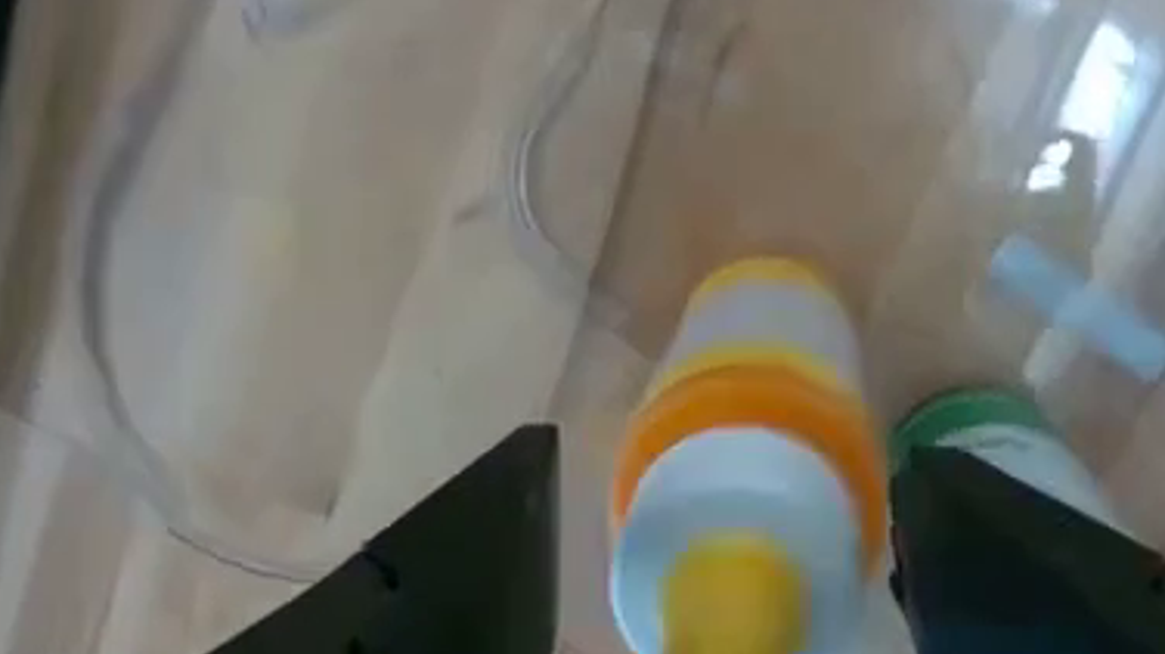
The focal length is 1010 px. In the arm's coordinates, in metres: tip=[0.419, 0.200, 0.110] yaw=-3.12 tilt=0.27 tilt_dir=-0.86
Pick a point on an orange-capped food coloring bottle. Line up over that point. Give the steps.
Orange-capped food coloring bottle: pixel (738, 494)
Where the gripper would land: (739, 476)
Error right in the image ~ 0.000 m
Error up in the image ~ 0.000 m
Image right, in the arm's axes = (cos(yaw), sin(yaw)) = (cos(-3.12), sin(-3.12)) = (-1.000, -0.022)
Image up, in the arm's axes = (-sin(yaw), cos(yaw)) = (0.022, -1.000)
Move = error right * image right + error up * image up = 0.000 * (-1.000, -0.022) + 0.000 * (0.022, -1.000) = (0.000, 0.000) m
Goal = tip + move = (0.419, 0.200) + (0.000, 0.000) = (0.419, 0.200) m
Distance to move = sqrt(0.000**2 + 0.000**2) = 0.000 m
Lined up before the move (within 0.02 m)? 0.000 < 0.02, so yes
